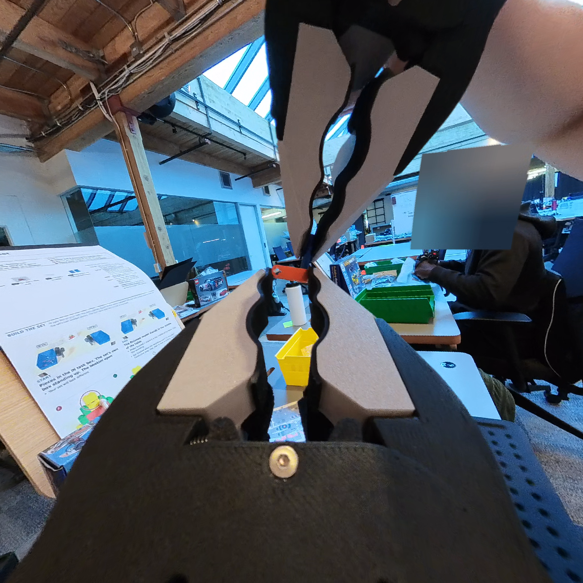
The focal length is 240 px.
If I'm looking through this camera, how far away is point x=92, y=331?
(a) 0.30 m
(b) 0.44 m
b
Compare the depth of point x=468, y=356 and point x=297, y=170. Which is farther?
(a) point x=297, y=170
(b) point x=468, y=356
b
how far between point x=86, y=11 and point x=468, y=356
(a) 3.93 m
(b) 2.45 m
a
What's the camera depth reading for point x=86, y=11?
(a) 1.27 m
(b) 2.22 m
b
farther from camera: point x=154, y=157 or point x=92, y=371?
(a) point x=92, y=371
(b) point x=154, y=157
b
